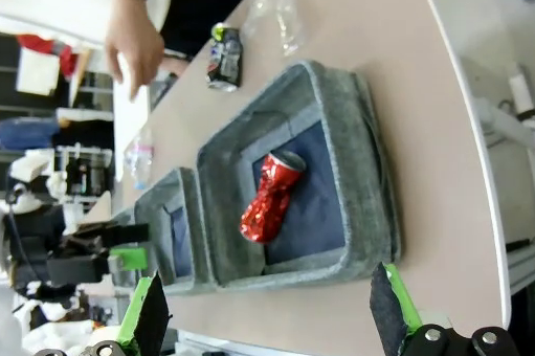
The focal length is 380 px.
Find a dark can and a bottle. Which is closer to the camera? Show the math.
Dark can: pixel (223, 73), depth ≈ 63.8 cm
Bottle: pixel (139, 152), depth ≈ 103.9 cm
Compare the depths: 63.8 < 103.9
Answer: dark can
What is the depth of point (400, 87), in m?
0.375
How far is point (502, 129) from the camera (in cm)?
69.7
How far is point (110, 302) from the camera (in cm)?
207.6
